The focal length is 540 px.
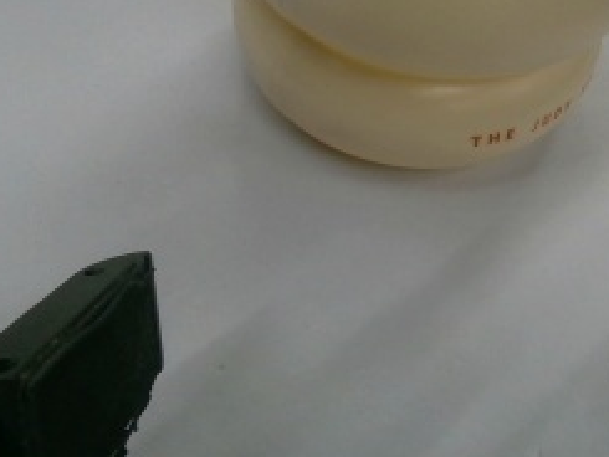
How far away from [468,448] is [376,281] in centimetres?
4.4

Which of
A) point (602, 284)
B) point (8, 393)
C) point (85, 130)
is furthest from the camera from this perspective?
point (85, 130)

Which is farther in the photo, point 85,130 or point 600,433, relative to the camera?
point 85,130

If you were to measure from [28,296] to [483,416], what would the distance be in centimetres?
11.0

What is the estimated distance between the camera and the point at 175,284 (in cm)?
13.4

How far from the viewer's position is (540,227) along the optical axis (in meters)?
0.143

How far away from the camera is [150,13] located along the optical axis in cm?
18.1

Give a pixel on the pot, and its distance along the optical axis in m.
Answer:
[431, 58], 0.107 m

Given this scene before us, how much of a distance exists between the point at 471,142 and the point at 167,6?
0.114 meters

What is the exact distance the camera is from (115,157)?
0.499 feet

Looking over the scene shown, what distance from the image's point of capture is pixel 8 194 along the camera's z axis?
0.479 ft

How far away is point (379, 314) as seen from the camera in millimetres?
130

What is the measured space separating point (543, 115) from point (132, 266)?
0.103 m

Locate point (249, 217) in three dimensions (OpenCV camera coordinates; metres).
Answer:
(-0.014, -0.003, 0.143)

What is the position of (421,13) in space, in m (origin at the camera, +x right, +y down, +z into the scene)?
(0.022, -0.040, 0.100)

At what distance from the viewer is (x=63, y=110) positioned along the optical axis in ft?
0.525

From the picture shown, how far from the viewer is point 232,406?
0.119 meters

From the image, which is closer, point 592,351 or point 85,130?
point 592,351
